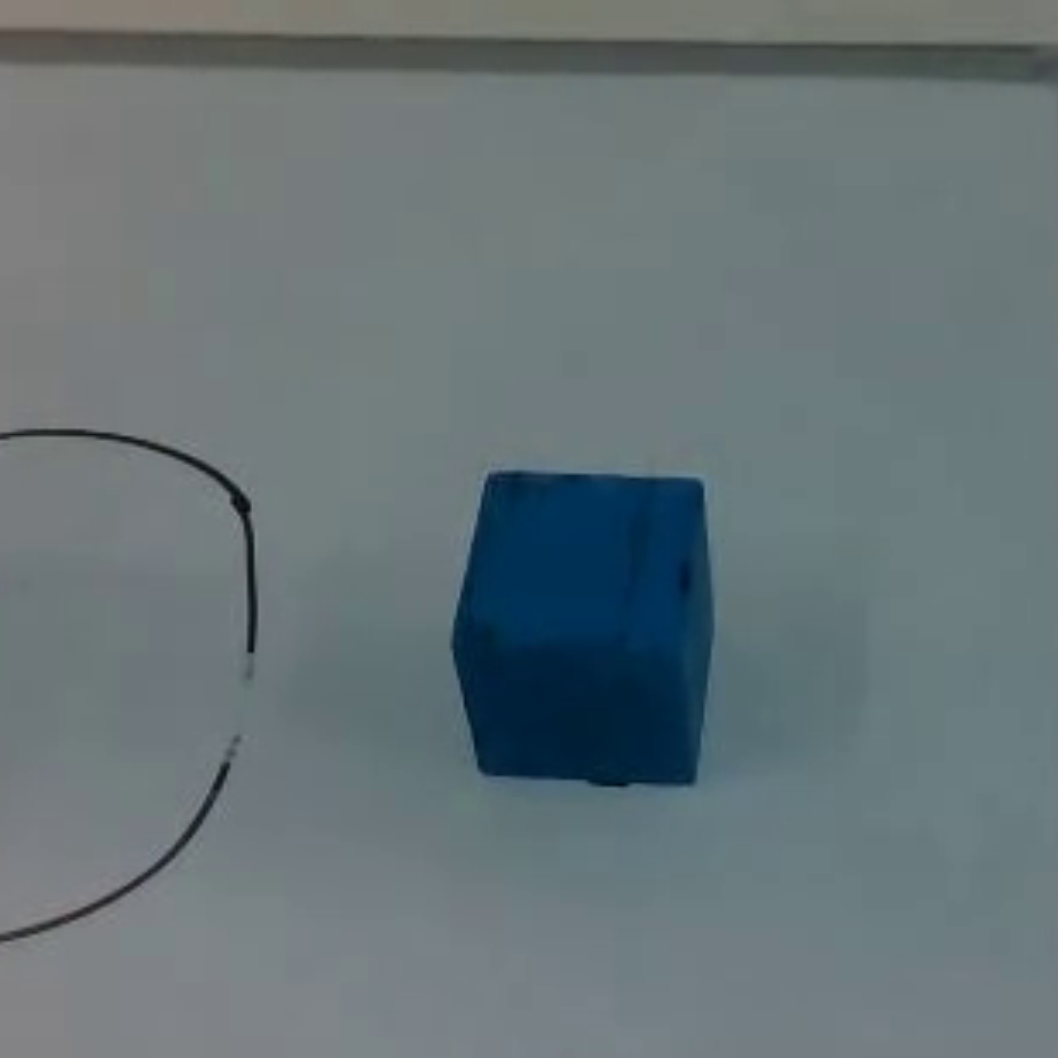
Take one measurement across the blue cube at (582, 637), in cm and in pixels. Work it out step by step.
Physical span ≈ 6.7 cm
Edge pixels: (577, 776), (590, 474)
Span in pixels = √((590 - 577)² + (776 - 474)²) = 302 px
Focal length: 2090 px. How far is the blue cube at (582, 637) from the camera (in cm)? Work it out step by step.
Depth = focal length · physical span / span in pixels = 2090 · 6.7 / 302 = 46.4 cm
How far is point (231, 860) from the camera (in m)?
0.461
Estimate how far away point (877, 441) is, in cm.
53.6
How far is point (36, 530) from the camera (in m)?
0.529
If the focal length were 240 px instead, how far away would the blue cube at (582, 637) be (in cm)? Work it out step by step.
Depth = focal length · physical span / span in pixels = 240 · 6.7 / 302 = 5.3 cm
